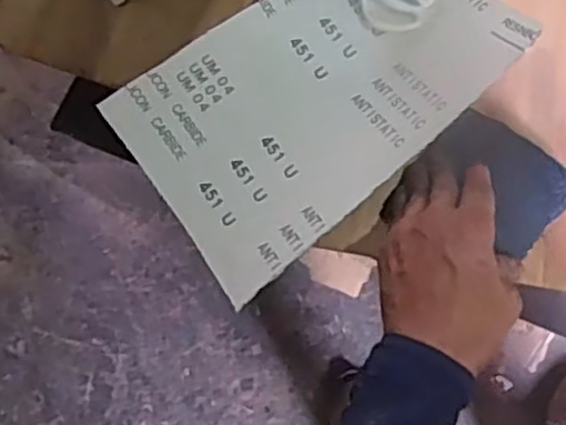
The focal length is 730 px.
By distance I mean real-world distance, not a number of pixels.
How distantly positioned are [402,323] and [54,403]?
110.3cm

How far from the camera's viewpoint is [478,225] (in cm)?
45.9

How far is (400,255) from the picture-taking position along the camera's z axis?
468 mm

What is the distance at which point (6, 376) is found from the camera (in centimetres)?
142.4

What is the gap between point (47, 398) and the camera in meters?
1.42

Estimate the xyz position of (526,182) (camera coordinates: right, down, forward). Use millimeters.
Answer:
(181, -22, 532)

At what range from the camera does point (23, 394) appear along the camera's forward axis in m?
1.42

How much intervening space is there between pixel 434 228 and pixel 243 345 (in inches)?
38.09

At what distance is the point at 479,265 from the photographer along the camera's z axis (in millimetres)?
449

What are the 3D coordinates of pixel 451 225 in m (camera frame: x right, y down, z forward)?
(0.105, 0.008, 0.454)

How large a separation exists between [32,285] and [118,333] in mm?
187

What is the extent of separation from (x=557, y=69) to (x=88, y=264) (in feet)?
3.51

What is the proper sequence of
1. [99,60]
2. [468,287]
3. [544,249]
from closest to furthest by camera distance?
1. [468,287]
2. [544,249]
3. [99,60]

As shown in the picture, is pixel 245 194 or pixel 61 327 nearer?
pixel 245 194

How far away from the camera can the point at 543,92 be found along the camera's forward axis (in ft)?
1.85

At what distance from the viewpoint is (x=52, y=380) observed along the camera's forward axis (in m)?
1.42

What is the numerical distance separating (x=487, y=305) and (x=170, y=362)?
1016 millimetres

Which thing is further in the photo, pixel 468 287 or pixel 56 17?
pixel 56 17

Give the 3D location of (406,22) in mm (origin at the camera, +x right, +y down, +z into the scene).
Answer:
(101, -154, 577)

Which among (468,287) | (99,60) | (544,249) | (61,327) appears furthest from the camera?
(61,327)

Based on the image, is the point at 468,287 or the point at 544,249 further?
the point at 544,249

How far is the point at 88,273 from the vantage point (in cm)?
143.7

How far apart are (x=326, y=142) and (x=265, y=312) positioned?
0.83 meters
